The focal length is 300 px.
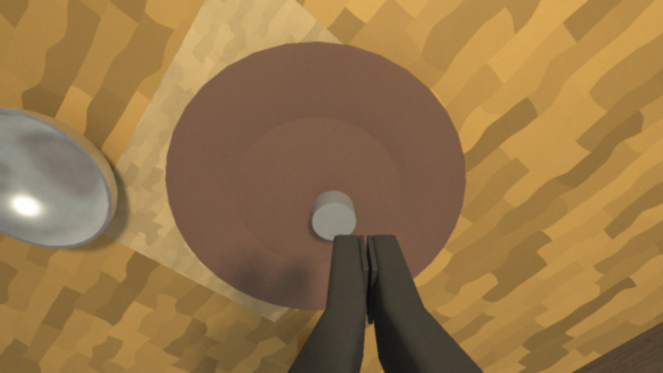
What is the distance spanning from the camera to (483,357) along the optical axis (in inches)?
15.51

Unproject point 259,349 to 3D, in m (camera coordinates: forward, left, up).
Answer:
(0.376, 0.091, -0.207)

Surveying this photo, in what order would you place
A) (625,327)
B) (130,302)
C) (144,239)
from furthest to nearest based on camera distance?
1. (625,327)
2. (130,302)
3. (144,239)

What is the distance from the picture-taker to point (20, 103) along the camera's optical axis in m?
0.240

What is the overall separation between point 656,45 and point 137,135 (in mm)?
425

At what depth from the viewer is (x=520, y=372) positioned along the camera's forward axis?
0.410m

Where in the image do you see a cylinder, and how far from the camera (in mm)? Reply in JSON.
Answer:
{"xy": [333, 214], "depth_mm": 259}

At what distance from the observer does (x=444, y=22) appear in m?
0.222

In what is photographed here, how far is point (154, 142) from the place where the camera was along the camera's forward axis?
256mm

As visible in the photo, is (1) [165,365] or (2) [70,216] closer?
(2) [70,216]

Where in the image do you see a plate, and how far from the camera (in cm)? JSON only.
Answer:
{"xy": [304, 151], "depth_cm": 25.8}

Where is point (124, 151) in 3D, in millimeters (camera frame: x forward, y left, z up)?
(259, 180, 30)

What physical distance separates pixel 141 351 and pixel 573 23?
556 mm

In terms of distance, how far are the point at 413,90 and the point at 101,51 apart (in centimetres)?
24.0

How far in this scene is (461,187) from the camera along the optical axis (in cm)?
26.6

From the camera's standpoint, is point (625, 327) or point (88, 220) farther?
point (625, 327)

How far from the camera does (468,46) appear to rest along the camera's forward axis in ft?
0.752

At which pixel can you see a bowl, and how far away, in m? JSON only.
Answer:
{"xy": [52, 182], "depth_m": 0.266}

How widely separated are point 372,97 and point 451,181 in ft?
0.341

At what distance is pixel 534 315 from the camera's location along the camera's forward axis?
361mm
